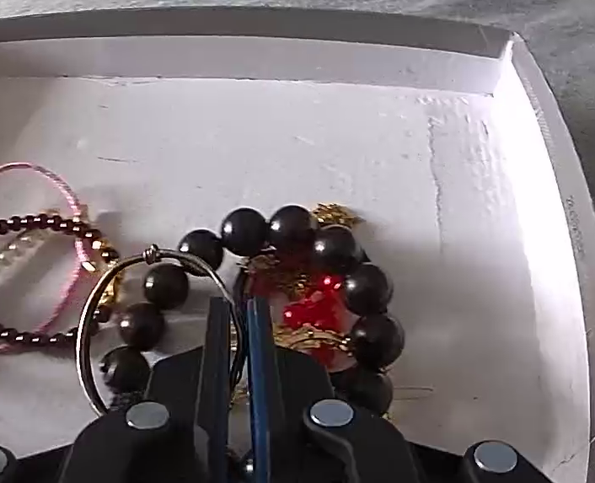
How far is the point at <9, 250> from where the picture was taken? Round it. approx. 7 inches
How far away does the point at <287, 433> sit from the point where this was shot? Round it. approx. 3 inches
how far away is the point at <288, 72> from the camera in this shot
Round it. approx. 9 inches
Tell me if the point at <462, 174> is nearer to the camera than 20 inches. yes
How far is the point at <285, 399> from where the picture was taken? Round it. approx. 4 inches
